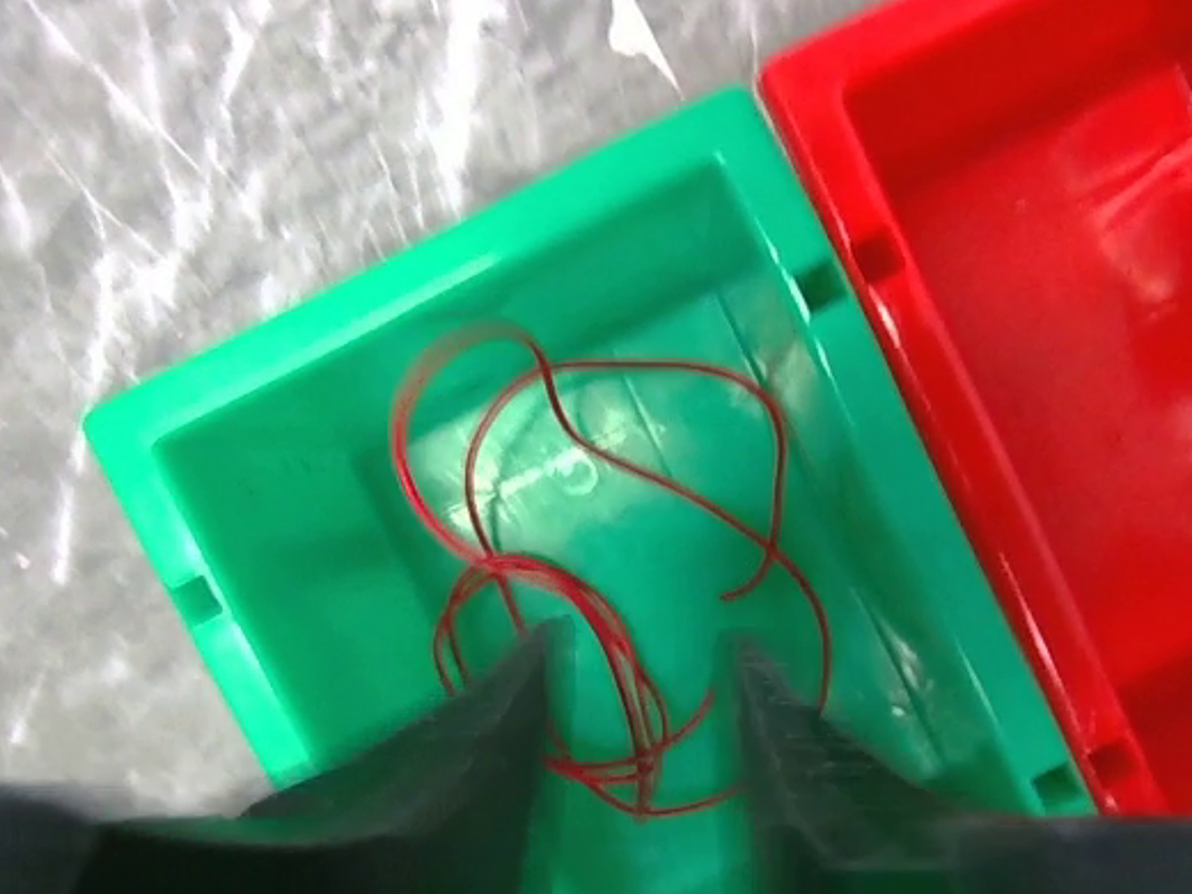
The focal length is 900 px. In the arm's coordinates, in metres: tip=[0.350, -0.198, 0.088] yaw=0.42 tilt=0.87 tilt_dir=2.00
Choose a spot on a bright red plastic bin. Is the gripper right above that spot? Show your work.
Bright red plastic bin: pixel (1117, 205)
Where the gripper would land: (656, 606)
Error right in the picture ~ 0.108 m
Error up in the picture ~ 0.097 m
Picture right, in the arm's axes = (cos(yaw), sin(yaw)) = (cos(0.42), sin(0.42)) = (0.913, 0.408)
Picture up, in the arm's axes = (-sin(yaw), cos(yaw)) = (-0.408, 0.913)
Move = error right * picture right + error up * picture up = 0.108 * (0.913, 0.408) + 0.097 * (-0.408, 0.913) = (0.059, 0.133) m
Goal = tip + move = (0.350, -0.198) + (0.059, 0.133) = (0.409, -0.065) m
Distance to move = sqrt(0.059**2 + 0.133**2) = 0.145 m
Lined up (within 0.02 m)? 0.145 >= 0.02, so no
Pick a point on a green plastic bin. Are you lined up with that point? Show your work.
Green plastic bin: pixel (677, 244)
Where the gripper would land: (656, 606)
Error right in the picture ~ 0.004 m
Error up in the picture ~ 0.073 m
Picture right, in the arm's axes = (cos(yaw), sin(yaw)) = (cos(0.42), sin(0.42)) = (0.913, 0.408)
Picture up, in the arm's axes = (-sin(yaw), cos(yaw)) = (-0.408, 0.913)
Move = error right * picture right + error up * picture up = 0.004 * (0.913, 0.408) + 0.073 * (-0.408, 0.913) = (-0.026, 0.068) m
Goal = tip + move = (0.350, -0.198) + (-0.026, 0.068) = (0.324, -0.130) m
Distance to move = sqrt((-0.026)**2 + 0.068**2) = 0.073 m
Lined up (within 0.02 m)? 0.073 >= 0.02, so no
